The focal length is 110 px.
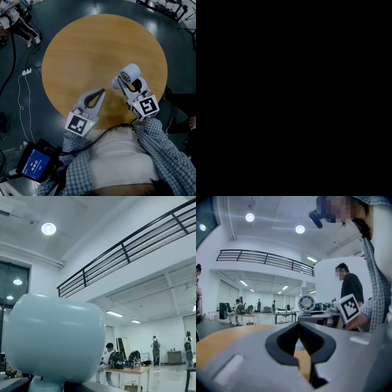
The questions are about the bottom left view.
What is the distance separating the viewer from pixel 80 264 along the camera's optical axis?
3.890m

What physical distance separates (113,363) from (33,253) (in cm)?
424.8

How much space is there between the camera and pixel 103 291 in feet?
9.488

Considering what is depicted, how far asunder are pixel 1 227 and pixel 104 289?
3620 mm

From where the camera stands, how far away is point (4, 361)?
204.7 cm

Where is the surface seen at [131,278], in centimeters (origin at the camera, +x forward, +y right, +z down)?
(253.2, 69.3, -32.8)

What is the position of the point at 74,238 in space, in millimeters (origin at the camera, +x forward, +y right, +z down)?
(3943, -708, -1956)

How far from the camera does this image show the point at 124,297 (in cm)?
360.5

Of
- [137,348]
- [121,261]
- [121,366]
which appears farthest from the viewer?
[137,348]

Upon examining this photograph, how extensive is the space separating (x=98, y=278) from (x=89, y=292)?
46.5cm

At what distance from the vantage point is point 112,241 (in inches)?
130.53

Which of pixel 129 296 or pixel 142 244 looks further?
pixel 129 296

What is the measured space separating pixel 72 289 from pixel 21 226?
2.635m

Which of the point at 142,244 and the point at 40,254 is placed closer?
the point at 142,244

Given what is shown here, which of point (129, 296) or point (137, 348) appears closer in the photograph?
point (129, 296)

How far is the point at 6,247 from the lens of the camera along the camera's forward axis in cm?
297.4

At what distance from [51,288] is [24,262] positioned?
4.613 ft

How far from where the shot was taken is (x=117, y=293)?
3.239m

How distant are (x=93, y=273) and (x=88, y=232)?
4.840 feet

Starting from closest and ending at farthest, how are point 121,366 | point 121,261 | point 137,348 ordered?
point 121,366
point 121,261
point 137,348

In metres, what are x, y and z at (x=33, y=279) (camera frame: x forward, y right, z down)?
(3.571, -2.161, -0.600)

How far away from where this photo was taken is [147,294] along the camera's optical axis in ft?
11.526

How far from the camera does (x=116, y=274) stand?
2785 millimetres
